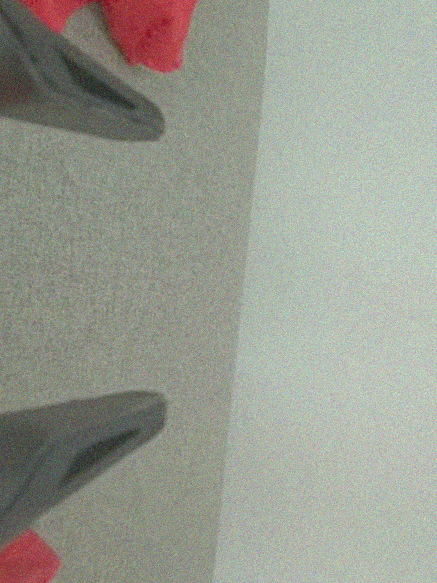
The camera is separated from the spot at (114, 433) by four inches.
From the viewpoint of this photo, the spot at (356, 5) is twenty-four inches away.
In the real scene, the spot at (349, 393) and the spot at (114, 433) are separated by twenty inches, point to point.
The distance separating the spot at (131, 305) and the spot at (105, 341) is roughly one inch.
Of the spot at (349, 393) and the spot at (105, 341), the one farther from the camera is the spot at (349, 393).
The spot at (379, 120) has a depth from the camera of twenty-three inches.
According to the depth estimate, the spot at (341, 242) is twenty-four inches from the camera.
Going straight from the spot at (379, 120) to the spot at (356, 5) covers five inches.
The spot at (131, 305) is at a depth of twelve inches.
